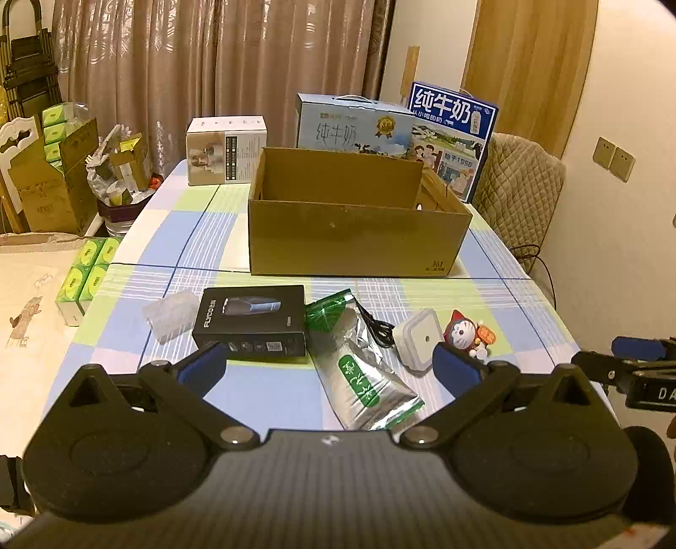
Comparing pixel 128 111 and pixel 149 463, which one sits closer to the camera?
pixel 149 463

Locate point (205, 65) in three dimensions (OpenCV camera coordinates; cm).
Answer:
(-60.7, -98.6, 119.1)

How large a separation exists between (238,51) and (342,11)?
0.534 meters

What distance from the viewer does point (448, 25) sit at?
2.359 feet

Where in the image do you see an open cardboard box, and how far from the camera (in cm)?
(355,236), 45.0 cm

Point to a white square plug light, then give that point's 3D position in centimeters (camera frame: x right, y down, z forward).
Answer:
(416,340), at (10.2, 8.4, 36.4)

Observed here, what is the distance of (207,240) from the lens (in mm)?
526

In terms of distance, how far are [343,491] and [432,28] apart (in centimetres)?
122.6

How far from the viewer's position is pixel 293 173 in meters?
0.592

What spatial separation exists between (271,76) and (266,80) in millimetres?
33

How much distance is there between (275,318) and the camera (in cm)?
34.3

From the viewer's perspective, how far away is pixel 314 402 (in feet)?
1.080

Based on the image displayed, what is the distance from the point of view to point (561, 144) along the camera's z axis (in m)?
0.853

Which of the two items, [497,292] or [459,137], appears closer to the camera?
[497,292]

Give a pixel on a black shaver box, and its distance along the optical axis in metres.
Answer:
[253,323], 0.338 metres

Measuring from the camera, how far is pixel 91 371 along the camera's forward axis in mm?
71

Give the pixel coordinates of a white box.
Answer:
[225,156]

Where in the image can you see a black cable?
[374,327]

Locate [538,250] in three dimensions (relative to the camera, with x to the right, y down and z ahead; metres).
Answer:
(0.809, -0.078, 1.038)

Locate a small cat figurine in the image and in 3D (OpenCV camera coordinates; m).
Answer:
(467, 333), at (0.179, 0.083, 0.384)

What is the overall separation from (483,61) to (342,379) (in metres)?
0.894

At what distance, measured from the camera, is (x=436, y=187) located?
22.05 inches

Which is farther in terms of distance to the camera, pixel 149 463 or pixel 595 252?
pixel 595 252
